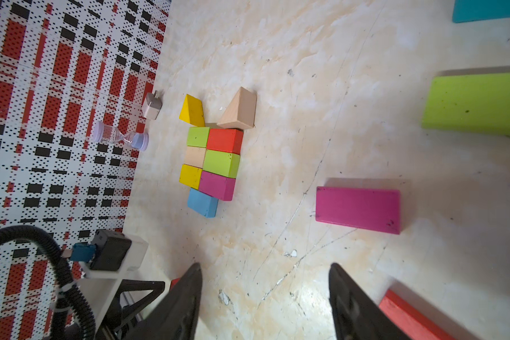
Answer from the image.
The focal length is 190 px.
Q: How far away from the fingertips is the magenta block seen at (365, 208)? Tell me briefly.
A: Approximately 92 millimeters.
